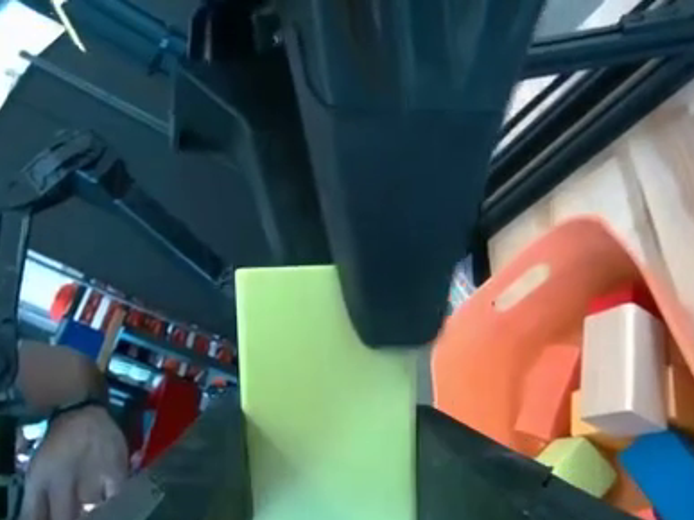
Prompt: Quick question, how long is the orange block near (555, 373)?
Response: 6.3 cm

